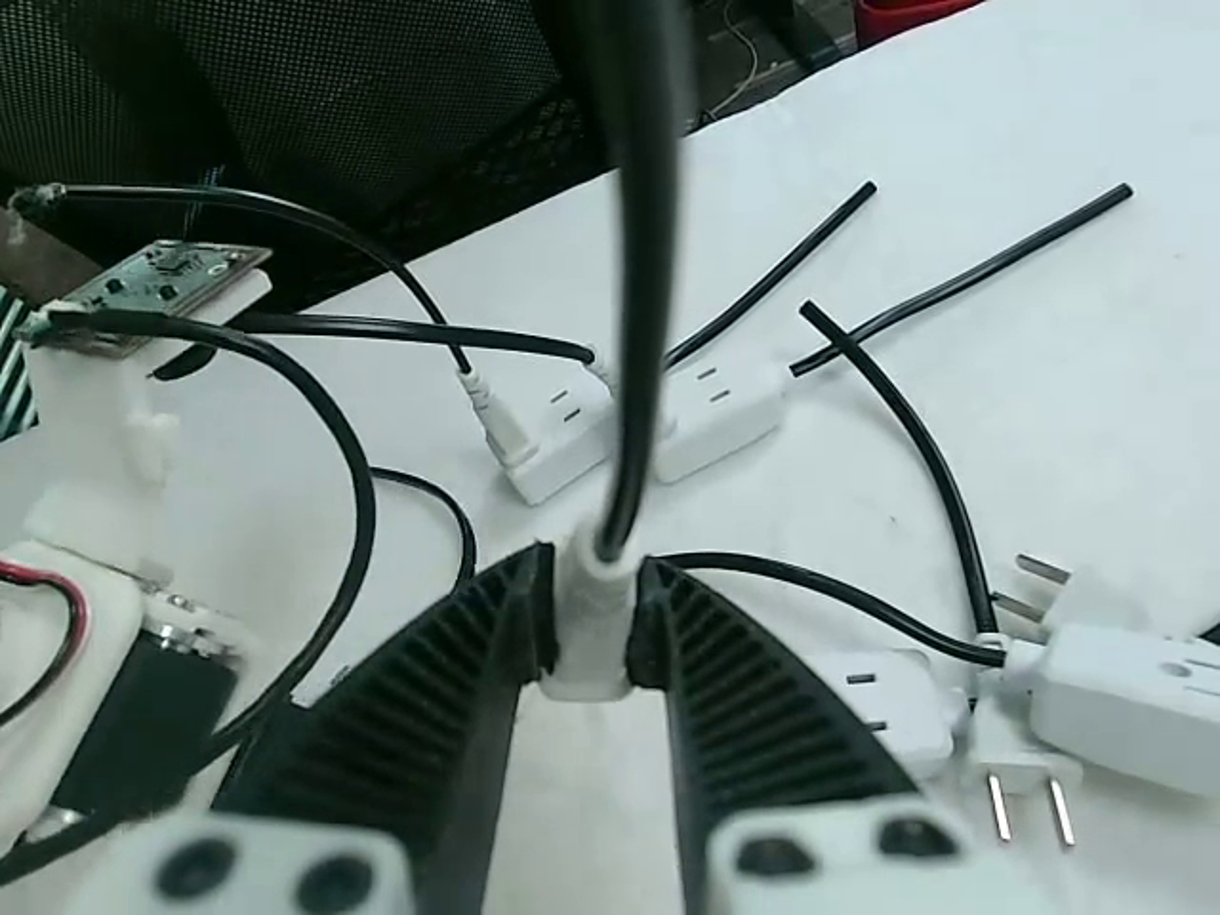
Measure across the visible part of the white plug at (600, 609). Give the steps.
True size: about 1.1 cm
Edge pixels: (555, 606), (633, 612)
Size in pixels = sqrt((633 - 555)^2 + (612 - 606)^2) = 78 px
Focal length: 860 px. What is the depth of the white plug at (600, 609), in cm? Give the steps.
Distance = focal length * true size / size in pixels = 860 * 1.1 / 78 = 12.1 cm
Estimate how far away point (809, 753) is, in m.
0.090
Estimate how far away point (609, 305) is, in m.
0.358
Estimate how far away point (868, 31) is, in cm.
101.7
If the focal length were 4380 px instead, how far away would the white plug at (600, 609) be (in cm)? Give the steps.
Distance = focal length * true size / size in pixels = 4380 * 1.1 / 78 = 61.8 cm
